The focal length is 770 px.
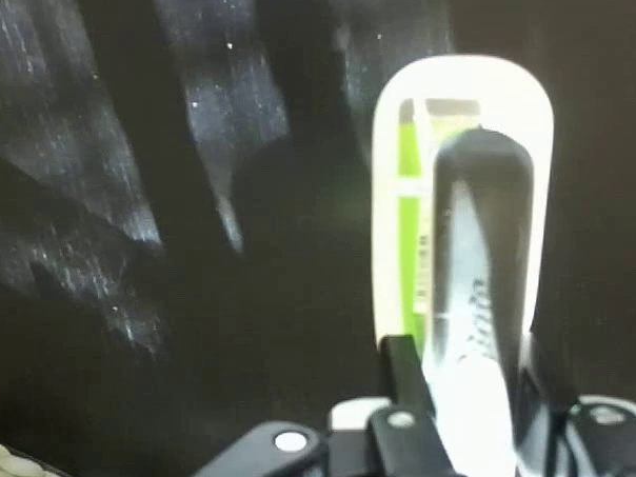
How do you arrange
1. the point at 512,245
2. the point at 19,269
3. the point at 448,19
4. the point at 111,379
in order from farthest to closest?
the point at 111,379, the point at 19,269, the point at 448,19, the point at 512,245

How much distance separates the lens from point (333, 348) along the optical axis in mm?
314

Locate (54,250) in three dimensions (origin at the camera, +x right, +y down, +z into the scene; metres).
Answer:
(-0.098, 0.005, 0.290)

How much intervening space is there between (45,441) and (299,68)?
7.35 inches

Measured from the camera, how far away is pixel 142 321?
30.3 centimetres

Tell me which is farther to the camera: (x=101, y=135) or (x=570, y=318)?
(x=570, y=318)

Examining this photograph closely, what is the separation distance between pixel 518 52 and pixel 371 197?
0.073 m

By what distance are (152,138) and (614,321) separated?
0.199m

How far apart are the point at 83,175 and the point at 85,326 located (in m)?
0.062

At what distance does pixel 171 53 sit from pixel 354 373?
145mm

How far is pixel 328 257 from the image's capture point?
300 mm

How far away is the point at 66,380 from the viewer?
31.1 cm

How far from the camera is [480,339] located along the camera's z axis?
153 mm

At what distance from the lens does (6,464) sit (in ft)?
0.994

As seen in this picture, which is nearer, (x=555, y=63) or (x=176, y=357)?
(x=555, y=63)

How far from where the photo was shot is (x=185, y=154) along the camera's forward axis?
281 millimetres

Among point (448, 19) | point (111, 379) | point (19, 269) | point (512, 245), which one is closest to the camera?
point (512, 245)

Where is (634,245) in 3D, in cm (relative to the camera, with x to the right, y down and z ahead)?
(12.6, 0.3, 30.6)

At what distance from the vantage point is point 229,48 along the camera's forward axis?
0.269m

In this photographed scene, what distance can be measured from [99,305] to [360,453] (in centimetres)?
20.0

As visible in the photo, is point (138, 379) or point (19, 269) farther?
point (138, 379)

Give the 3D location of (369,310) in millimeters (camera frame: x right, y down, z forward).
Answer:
(21, 29, 309)

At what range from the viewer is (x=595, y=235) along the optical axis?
30.4cm
